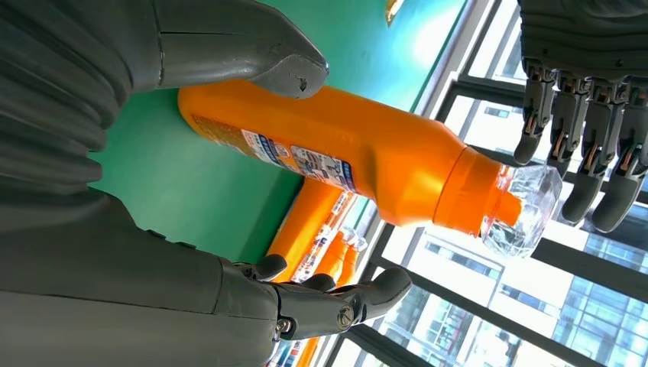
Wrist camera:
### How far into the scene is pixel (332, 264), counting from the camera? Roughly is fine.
54 centimeters

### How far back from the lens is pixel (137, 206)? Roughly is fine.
29 centimeters

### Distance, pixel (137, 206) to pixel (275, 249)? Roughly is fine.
20 centimeters

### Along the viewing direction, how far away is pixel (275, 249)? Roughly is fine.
46 centimeters

